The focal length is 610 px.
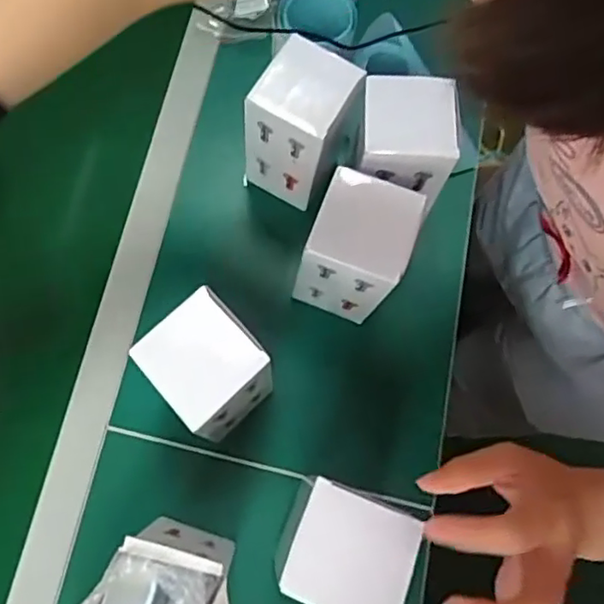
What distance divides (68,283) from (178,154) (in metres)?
0.248

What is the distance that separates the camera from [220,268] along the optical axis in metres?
0.595

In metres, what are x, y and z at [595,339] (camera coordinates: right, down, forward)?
(0.234, 0.028, 0.522)

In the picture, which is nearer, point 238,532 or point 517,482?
point 517,482

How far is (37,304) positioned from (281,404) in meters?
0.362

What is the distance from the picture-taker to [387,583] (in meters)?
0.396

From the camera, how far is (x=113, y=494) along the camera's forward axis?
54.8 centimetres

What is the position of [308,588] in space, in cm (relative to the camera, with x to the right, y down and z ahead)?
(0.2, 17.0, 39.1)

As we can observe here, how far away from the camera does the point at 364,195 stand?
449 mm

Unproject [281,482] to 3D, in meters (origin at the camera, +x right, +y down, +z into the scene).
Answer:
(-0.020, 0.159, 0.567)

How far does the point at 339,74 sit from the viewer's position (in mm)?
470

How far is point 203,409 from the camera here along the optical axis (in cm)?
41.3

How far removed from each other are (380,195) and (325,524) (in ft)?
0.737

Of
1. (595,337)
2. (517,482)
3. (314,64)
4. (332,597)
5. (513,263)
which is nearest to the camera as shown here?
(517,482)

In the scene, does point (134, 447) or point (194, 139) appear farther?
point (194, 139)

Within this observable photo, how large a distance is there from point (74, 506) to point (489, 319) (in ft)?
1.996

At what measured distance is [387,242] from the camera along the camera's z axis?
44.4 cm

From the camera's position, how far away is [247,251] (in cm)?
60.6

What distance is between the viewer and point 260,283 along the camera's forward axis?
0.592 metres

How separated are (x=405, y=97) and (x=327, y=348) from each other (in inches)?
9.76

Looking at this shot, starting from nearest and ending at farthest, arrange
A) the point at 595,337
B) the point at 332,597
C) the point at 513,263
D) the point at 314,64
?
the point at 332,597 → the point at 314,64 → the point at 595,337 → the point at 513,263

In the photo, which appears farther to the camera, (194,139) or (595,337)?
(194,139)

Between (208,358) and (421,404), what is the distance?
24.9cm
